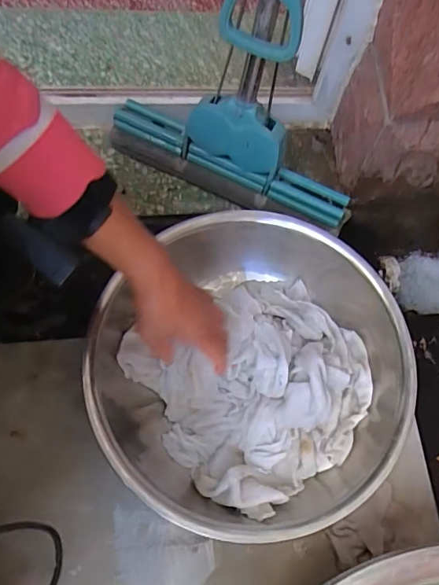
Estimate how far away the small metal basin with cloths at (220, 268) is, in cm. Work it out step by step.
Opposite edges: (81, 377), (416, 377)
Physical span ≈ 43.8 cm
Apparent span = 416 - 81 = 335 px
Focal length ≈ 460 px
Depth = focal length · physical span / apparent span = 460 · 43.8 / 335 = 60.1 cm
